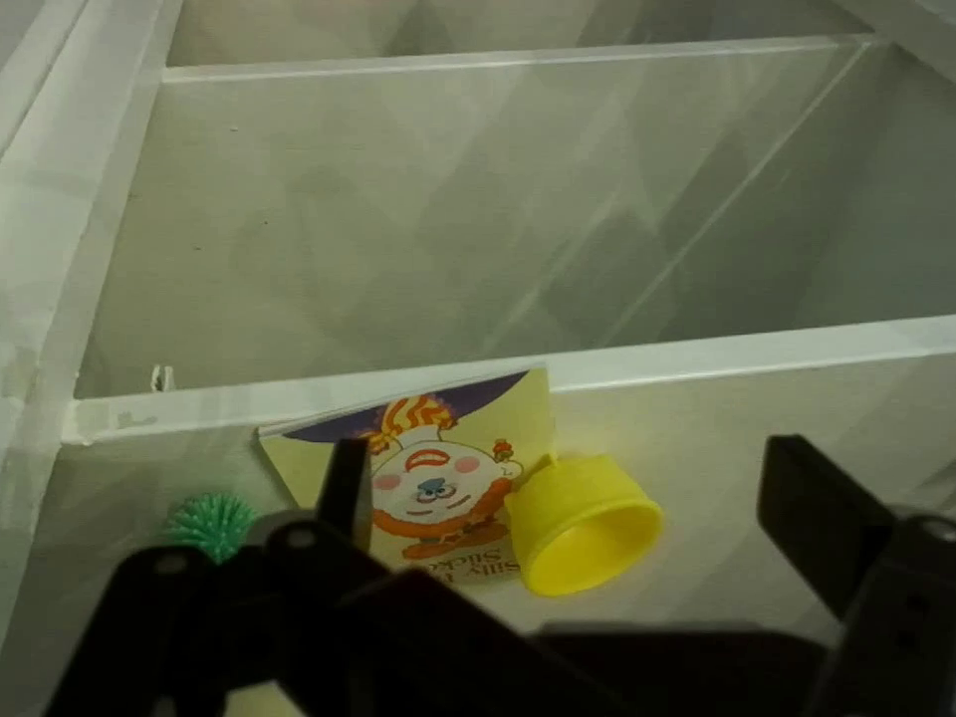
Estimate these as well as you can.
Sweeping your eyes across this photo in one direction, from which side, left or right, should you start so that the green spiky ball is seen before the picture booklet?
Left.
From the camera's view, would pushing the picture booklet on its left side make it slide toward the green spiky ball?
No.
